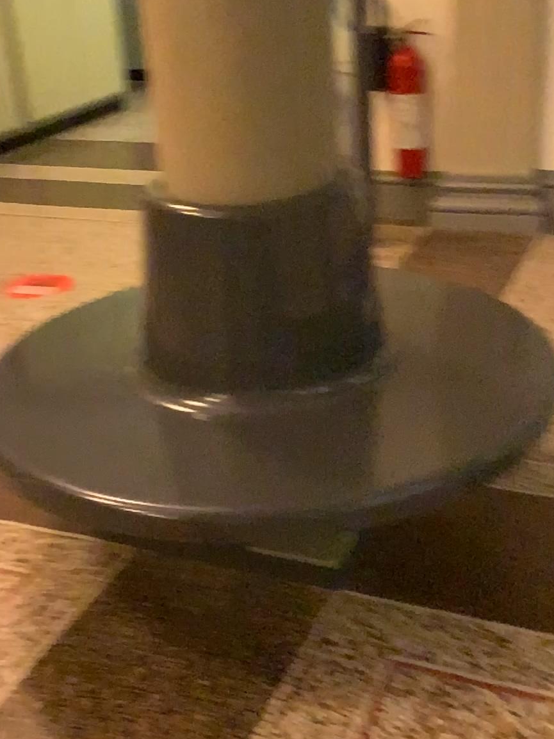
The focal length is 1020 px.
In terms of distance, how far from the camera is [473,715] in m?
1.94

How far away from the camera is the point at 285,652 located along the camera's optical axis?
214 centimetres

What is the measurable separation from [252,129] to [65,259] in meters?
2.77

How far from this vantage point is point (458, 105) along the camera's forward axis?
15.1ft

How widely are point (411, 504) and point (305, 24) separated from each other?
93cm

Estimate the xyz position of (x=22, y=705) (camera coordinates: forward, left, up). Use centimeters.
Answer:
(203, 51, -67)

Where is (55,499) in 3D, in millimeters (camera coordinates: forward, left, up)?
(1977, 429, -252)

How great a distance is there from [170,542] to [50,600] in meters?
0.60

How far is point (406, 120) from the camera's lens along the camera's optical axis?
444 cm

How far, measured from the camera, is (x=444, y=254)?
4.38 meters

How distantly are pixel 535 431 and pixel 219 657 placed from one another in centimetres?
81

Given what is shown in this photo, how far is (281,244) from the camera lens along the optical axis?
2064 millimetres

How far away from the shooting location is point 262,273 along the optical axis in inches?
82.0

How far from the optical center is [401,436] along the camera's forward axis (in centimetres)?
204

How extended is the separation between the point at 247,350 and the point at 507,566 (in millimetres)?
794

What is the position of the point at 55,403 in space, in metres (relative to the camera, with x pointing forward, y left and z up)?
(2.29, 0.50, -0.08)

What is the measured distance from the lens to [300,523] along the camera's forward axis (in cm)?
184
